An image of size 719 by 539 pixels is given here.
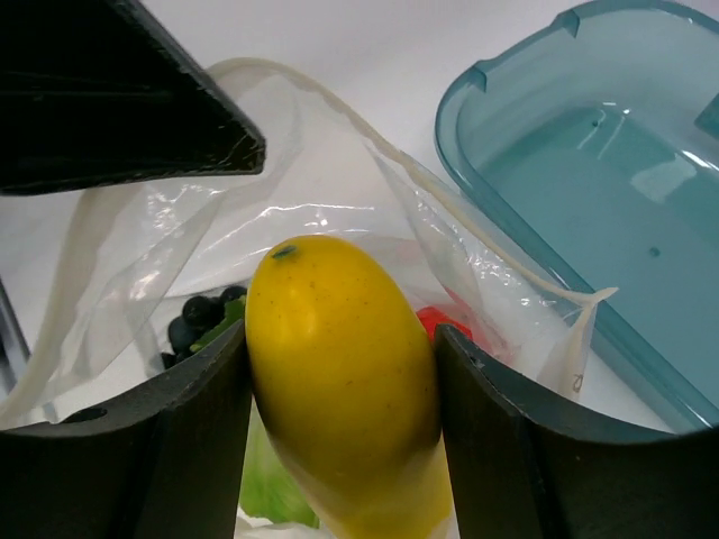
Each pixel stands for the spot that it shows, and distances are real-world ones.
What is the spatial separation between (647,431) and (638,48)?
40.9 cm

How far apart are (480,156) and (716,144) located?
19.3 cm

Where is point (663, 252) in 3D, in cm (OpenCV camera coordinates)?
(24.3, -1.7, 34.7)

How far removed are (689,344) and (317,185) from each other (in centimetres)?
31.5

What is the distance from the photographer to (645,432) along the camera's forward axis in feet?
0.22

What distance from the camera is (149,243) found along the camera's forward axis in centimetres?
37.0

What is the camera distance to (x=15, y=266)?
14.72 inches

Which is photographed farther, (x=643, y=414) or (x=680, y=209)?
(x=680, y=209)

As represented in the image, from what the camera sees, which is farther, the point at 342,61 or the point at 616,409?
the point at 342,61

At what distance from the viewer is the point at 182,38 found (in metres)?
0.48

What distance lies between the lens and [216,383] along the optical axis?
97 millimetres

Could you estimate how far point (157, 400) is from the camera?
0.08m

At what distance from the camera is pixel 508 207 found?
0.916 feet

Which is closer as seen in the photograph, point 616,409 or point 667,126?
point 616,409

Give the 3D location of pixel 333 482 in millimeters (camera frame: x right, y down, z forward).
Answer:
(-7, 54, 113)

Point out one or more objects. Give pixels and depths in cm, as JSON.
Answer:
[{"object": "yellow oval fruit", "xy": [343, 382], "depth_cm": 10.5}, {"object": "bag", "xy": [225, 258], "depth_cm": 36.6}]

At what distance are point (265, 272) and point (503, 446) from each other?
0.07 meters

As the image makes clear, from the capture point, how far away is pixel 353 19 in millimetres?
480
